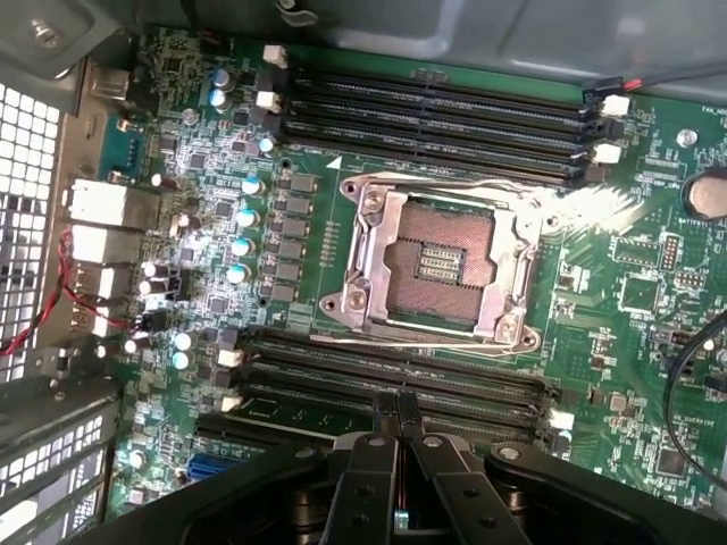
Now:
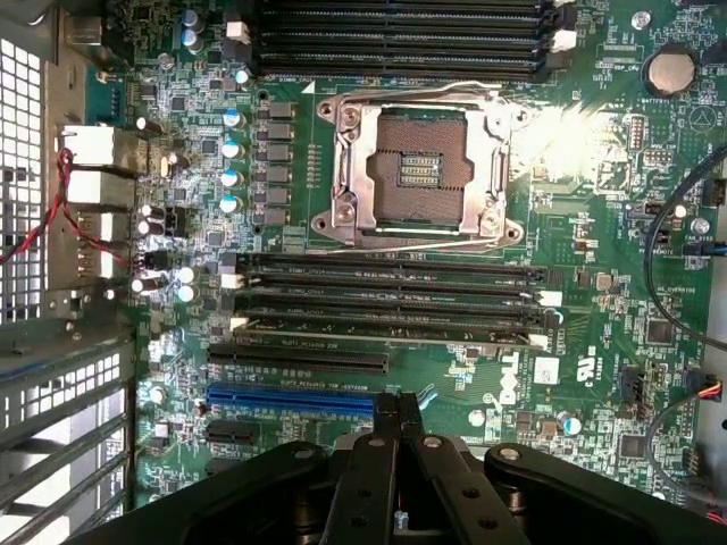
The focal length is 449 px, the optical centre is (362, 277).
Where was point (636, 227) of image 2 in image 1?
[658, 350]
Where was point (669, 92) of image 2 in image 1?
[709, 217]
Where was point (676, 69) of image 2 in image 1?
[718, 194]
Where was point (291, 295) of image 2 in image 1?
[289, 375]
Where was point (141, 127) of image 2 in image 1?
[155, 184]
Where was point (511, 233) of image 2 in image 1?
[527, 339]
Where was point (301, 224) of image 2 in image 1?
[309, 302]
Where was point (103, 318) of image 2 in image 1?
[91, 375]
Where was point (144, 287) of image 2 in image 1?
[138, 348]
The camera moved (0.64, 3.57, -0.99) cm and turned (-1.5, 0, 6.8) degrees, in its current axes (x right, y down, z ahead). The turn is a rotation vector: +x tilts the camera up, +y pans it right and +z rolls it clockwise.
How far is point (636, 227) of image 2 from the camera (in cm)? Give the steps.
Same point in image 1: (658, 350)
Lens distortion: small
With the camera's turn undone = (658, 350) rotated by (1.5, 0, -6.8) degrees = (663, 303)
Parallax in y = 303 - 227 = 76 px
Pixels from centre = 303 - 277 = 26 px
Depth = (focal length * move down - pixels from centre * move ahead) / parallax = (449 * 3.57 - 26 * (-0.99)) / 76 = (1602.93 - (-25.74)) / 76 = 1628.67 / 76 = 21.4 cm
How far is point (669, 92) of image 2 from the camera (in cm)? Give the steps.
Same point in image 1: (709, 217)
Lens distortion: small
With the camera's turn undone = (709, 217) rotated by (1.5, 0, -6.8) degrees = (700, 164)
Parallax in y = 164 - 92 = 72 px
Pixels from centre = 164 - 277 = -113 px
Depth = (focal length * move down - pixels from centre * move ahead) / parallax = (449 * 3.57 - (-113) * (-0.99)) / 72 = (1602.93 - 111.87) / 72 = 1491.06 / 72 = 20.7 cm
